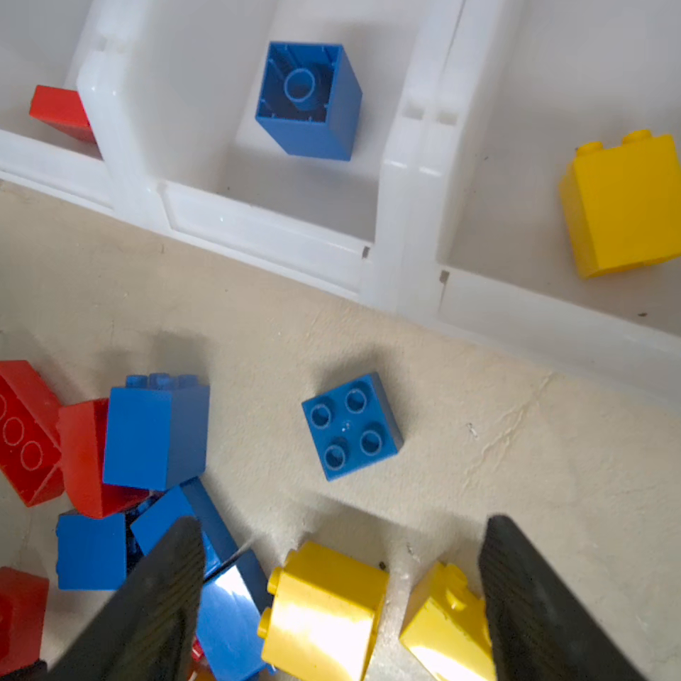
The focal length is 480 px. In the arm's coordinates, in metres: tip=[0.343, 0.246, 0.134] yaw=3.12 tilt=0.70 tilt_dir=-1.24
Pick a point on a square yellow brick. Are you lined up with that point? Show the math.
Square yellow brick: pixel (622, 186)
Where the gripper would land if lowered vertically: (414, 450)
Gap right in the image: about 0.079 m
Gap up in the image: about 0.092 m
Image right, in the arm's axes = (cos(yaw), sin(yaw)) = (cos(3.12), sin(3.12)) = (-1.000, 0.022)
Image up, in the arm's axes = (-sin(yaw), cos(yaw)) = (-0.022, -1.000)
Move = gap right * image right + gap up * image up = 0.079 * (-1.000, 0.022) + 0.092 * (-0.022, -1.000) = (-0.081, -0.090) m
Goal = tip + move = (0.343, 0.246) + (-0.081, -0.090) = (0.262, 0.156) m
Distance to move = sqrt((-0.081)^2 + (-0.090)^2) = 0.121 m
Lined up (within 0.02 m)? 0.121 >= 0.02, so no
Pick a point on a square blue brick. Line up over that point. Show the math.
Square blue brick: pixel (310, 86)
Where the gripper would land if lowered vertically: (414, 450)
Gap right in the image: about -0.035 m
Gap up in the image: about 0.143 m
Image right, in the arm's axes = (cos(yaw), sin(yaw)) = (cos(3.12), sin(3.12)) = (-1.000, 0.022)
Image up, in the arm's axes = (-sin(yaw), cos(yaw)) = (-0.022, -1.000)
Move = gap right * image right + gap up * image up = -0.035 * (-1.000, 0.022) + 0.143 * (-0.022, -1.000) = (0.032, -0.144) m
Goal = tip + move = (0.343, 0.246) + (0.032, -0.144) = (0.375, 0.102) m
Distance to move = sqrt(0.032^2 + (-0.144)^2) = 0.148 m
Lined up already (within 0.02 m)? 0.148 >= 0.02, so no
